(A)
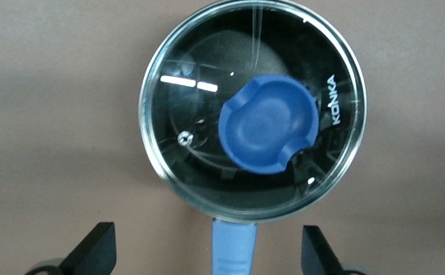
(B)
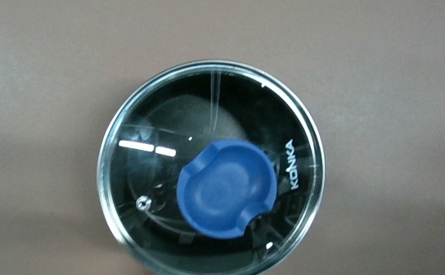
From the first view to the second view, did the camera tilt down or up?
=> Up
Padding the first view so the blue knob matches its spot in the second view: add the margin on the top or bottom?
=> Top
